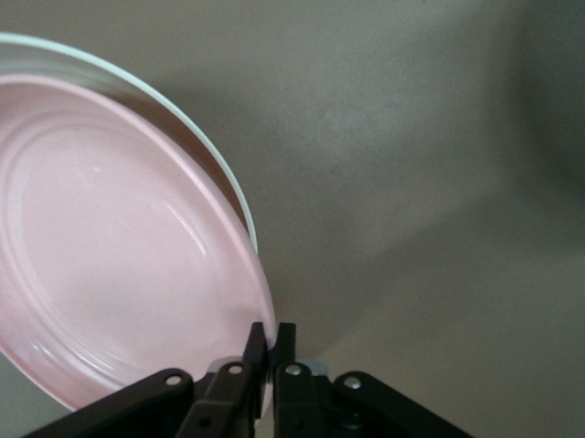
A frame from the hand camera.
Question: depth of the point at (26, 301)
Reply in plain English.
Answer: The point at (26, 301) is at a depth of 20.0cm.

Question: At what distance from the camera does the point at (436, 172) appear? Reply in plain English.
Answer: Measured from the camera, the point at (436, 172) is 22.7cm away.

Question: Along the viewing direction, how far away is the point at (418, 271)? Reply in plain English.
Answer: Seen from the camera, the point at (418, 271) lies at a depth of 23.2cm.

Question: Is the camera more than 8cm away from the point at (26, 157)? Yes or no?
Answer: Yes

